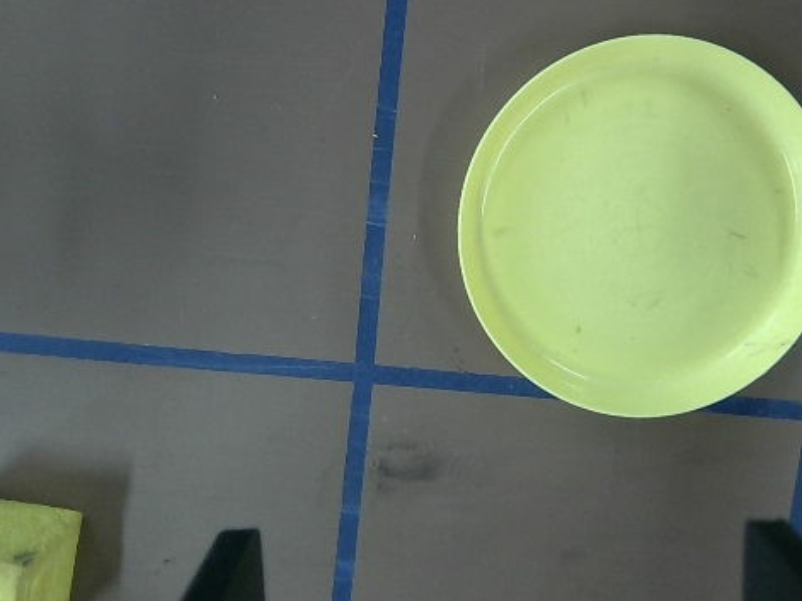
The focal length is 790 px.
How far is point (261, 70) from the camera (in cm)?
37.9
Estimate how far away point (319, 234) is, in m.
0.390
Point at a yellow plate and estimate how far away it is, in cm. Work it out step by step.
Location: (647, 223)
Opposite edges: (647, 36), (647, 416)
Size in the image = 416 - 36 = 380 px
True size ~ 18.5 cm
Depth = focal length * true size / size in the image = 790 * 18.5 / 380 = 38.5 cm
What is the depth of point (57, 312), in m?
0.390
